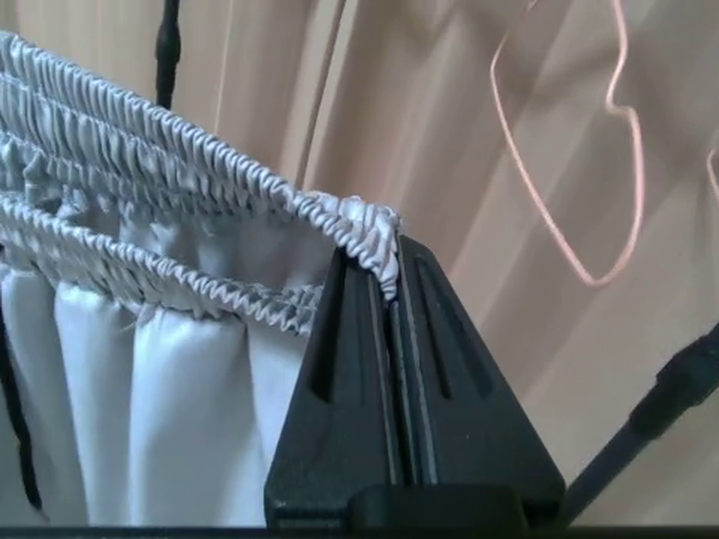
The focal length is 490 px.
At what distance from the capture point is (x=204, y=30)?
76.8 cm

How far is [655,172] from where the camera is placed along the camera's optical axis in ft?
1.681

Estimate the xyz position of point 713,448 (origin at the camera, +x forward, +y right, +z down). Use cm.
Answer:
(57.0, 41.5, 21.0)

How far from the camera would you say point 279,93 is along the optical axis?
2.400ft

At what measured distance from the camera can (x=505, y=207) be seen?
618 millimetres

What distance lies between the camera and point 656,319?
0.560 metres

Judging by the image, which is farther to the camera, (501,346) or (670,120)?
(501,346)

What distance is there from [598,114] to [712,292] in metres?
0.225

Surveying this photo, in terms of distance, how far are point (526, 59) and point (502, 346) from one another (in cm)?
38.1

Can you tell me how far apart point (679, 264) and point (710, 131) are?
0.461 feet

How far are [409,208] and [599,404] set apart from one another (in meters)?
0.363

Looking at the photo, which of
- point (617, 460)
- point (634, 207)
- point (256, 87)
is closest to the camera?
point (617, 460)

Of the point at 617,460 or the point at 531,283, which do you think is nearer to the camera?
the point at 617,460

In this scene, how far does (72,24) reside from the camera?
963 mm

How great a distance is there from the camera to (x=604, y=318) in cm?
59.7

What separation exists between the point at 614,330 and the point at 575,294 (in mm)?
62

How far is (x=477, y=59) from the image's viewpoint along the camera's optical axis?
21.98 inches

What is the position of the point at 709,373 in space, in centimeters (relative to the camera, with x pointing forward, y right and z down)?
(32.9, 23.6, 7.0)

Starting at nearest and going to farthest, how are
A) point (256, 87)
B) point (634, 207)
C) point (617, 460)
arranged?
point (617, 460) < point (634, 207) < point (256, 87)

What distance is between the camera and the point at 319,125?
695 mm

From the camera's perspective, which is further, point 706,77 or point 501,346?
point 501,346

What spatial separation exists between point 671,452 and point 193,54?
0.908 m

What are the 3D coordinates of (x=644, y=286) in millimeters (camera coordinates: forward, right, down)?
(556, 325, 20)
